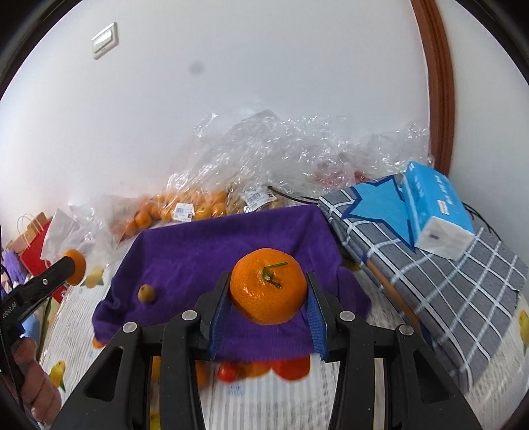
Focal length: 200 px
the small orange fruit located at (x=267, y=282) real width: 3.8cm.
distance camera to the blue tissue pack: 17.3cm.
